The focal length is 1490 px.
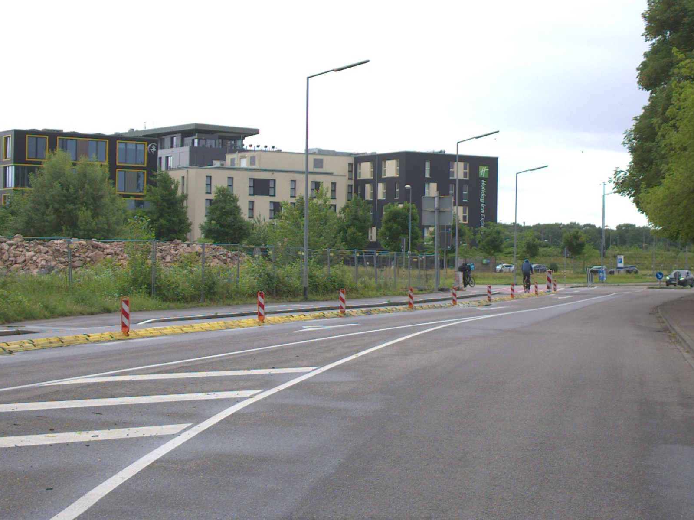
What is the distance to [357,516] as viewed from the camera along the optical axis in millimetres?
8949

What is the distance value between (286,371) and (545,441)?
668 centimetres

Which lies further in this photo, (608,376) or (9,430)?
(608,376)

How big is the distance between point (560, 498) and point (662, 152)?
42888 millimetres

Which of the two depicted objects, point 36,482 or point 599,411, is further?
point 599,411

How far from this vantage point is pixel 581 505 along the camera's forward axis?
9699mm

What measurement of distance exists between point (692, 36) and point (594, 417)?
3703cm

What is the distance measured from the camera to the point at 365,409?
1492 cm

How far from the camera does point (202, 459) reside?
11043 millimetres

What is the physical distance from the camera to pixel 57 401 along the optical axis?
569 inches

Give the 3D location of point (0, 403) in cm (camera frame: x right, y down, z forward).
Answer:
(-328, 134, 1403)

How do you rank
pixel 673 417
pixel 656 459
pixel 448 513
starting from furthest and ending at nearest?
1. pixel 673 417
2. pixel 656 459
3. pixel 448 513

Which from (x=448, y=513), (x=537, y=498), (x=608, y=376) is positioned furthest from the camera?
(x=608, y=376)

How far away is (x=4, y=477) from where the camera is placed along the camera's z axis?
9.70 m

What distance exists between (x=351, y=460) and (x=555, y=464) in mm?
1599

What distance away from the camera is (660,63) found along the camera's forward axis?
205ft

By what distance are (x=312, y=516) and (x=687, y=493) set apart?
3041 mm

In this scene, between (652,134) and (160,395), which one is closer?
(160,395)

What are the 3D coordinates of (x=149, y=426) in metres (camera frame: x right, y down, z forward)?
(-1.68, 1.41, 12.66)

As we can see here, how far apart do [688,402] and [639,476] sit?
6082mm

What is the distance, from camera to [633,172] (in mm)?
52813

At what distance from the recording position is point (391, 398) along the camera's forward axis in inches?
642

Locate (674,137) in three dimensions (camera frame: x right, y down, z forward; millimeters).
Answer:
(10596, -3937, 48152)
